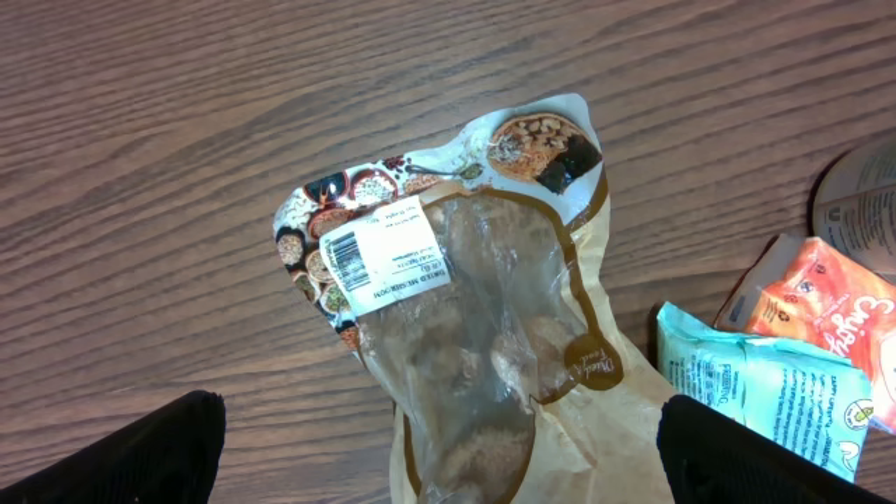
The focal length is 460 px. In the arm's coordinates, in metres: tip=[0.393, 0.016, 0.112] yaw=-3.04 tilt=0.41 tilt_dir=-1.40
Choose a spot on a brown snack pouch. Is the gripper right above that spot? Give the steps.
Brown snack pouch: at (493, 315)
Where the gripper would land: (451, 330)
Error right in the image ≈ 0.017 m
Error up in the image ≈ 0.006 m
Image right, in the arm's axes = (cos(yaw), sin(yaw)) = (cos(-3.04), sin(-3.04)) = (-0.995, -0.101)
Image up, in the arm's axes = (-sin(yaw), cos(yaw)) = (0.101, -0.995)
Move = error right * image right + error up * image up = 0.017 * (-0.995, -0.101) + 0.006 * (0.101, -0.995) = (-0.016, -0.008) m
Target = tip + move = (0.393, 0.016) + (-0.016, -0.008) = (0.377, 0.008) m
Distance to move = sqrt((-0.016)^2 + (-0.008)^2) = 0.018 m
Lined up (within 0.02 m)? 0.018 < 0.02, so yes
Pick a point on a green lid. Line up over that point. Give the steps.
Green lid: at (861, 196)
Where the gripper would land: (451, 330)
Error right in the image ≈ 0.162 m
Error up in the image ≈ 0.055 m
Image right, in the arm's axes = (cos(yaw), sin(yaw)) = (cos(-3.04), sin(-3.04)) = (-0.995, -0.101)
Image up, in the arm's axes = (-sin(yaw), cos(yaw)) = (0.101, -0.995)
Move = error right * image right + error up * image up = 0.162 * (-0.995, -0.101) + 0.055 * (0.101, -0.995) = (-0.156, -0.071) m
Target = tip + move = (0.393, 0.016) + (-0.156, -0.071) = (0.237, -0.055) m
Distance to move = sqrt((-0.156)^2 + (-0.071)^2) = 0.171 m
Lined up already (within 0.02 m)? 0.171 >= 0.02, so no
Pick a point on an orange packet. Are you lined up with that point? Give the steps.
Orange packet: at (826, 315)
Where the gripper would land: (451, 330)
Error right in the image ≈ 0.148 m
Error up in the image ≈ 0.007 m
Image right, in the arm's axes = (cos(yaw), sin(yaw)) = (cos(-3.04), sin(-3.04)) = (-0.995, -0.101)
Image up, in the arm's axes = (-sin(yaw), cos(yaw)) = (0.101, -0.995)
Move = error right * image right + error up * image up = 0.148 * (-0.995, -0.101) + 0.007 * (0.101, -0.995) = (-0.147, -0.022) m
Target = tip + move = (0.393, 0.016) + (-0.147, -0.022) = (0.246, -0.006) m
Distance to move = sqrt((-0.147)^2 + (-0.022)^2) = 0.149 m
Lined up (within 0.02 m)? 0.149 >= 0.02, so no
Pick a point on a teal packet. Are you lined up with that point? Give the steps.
Teal packet: at (741, 392)
Where the gripper would land: (451, 330)
Error right in the image ≈ 0.111 m
Error up in the image ≈ -0.021 m
Image right, in the arm's axes = (cos(yaw), sin(yaw)) = (cos(-3.04), sin(-3.04)) = (-0.995, -0.101)
Image up, in the arm's axes = (-sin(yaw), cos(yaw)) = (0.101, -0.995)
Move = error right * image right + error up * image up = 0.111 * (-0.995, -0.101) + (-0.021) * (0.101, -0.995) = (-0.113, 0.010) m
Target = tip + move = (0.393, 0.016) + (-0.113, 0.010) = (0.280, 0.026) m
Distance to move = sqrt((-0.113)^2 + 0.010^2) = 0.113 m
Lined up (within 0.02 m)? 0.113 >= 0.02, so no
